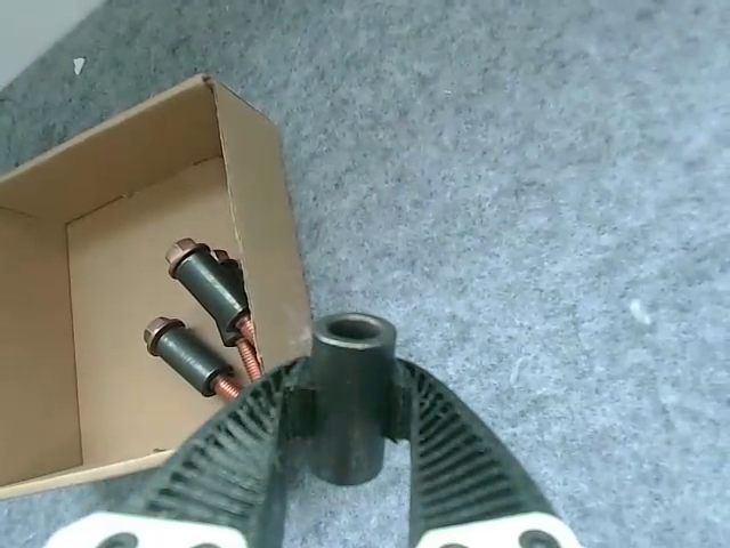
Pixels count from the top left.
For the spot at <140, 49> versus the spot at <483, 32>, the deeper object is the spot at <140, 49>.
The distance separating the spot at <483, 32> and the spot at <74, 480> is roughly 25.2 cm.
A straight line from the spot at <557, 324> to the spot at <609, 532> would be 7.3 cm long.
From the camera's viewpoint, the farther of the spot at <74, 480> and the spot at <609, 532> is the spot at <74, 480>.
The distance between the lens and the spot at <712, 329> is 17.5 cm.
